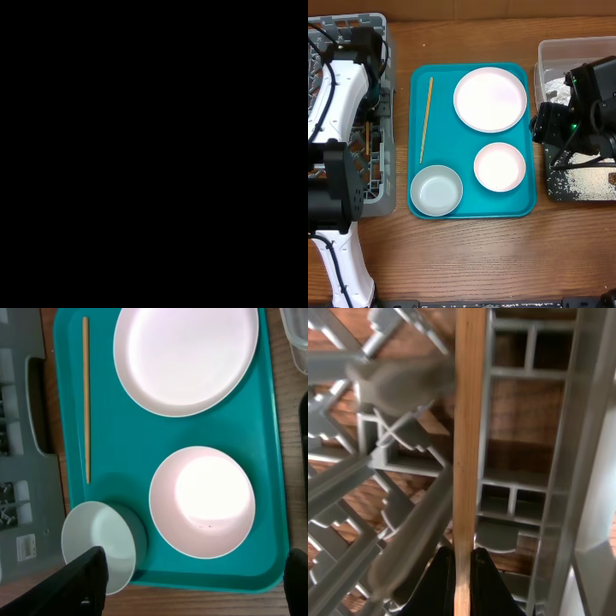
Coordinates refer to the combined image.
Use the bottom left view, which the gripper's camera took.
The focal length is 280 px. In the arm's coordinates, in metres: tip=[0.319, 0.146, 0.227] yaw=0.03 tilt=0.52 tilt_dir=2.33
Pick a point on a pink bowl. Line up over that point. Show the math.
Pink bowl: at (201, 500)
Where the gripper would land: (269, 483)
Offset right in the image ~ -0.080 m
Offset up in the image ~ -0.024 m
Image right, in the arm's axes = (cos(yaw), sin(yaw)) = (cos(0.03), sin(0.03)) = (1.000, 0.030)
Image up, in the arm's axes = (-sin(yaw), cos(yaw)) = (-0.030, 1.000)
Move = offset right * image right + offset up * image up = -0.080 * (1.000, 0.030) + (-0.024) * (-0.030, 1.000) = (-0.079, -0.026) m
Target = tip + move = (0.319, 0.146) + (-0.079, -0.026) = (0.240, 0.120) m
Distance to move = sqrt((-0.079)**2 + (-0.026)**2) = 0.083 m
Lined up already (within 0.02 m)? 0.083 >= 0.02, so no
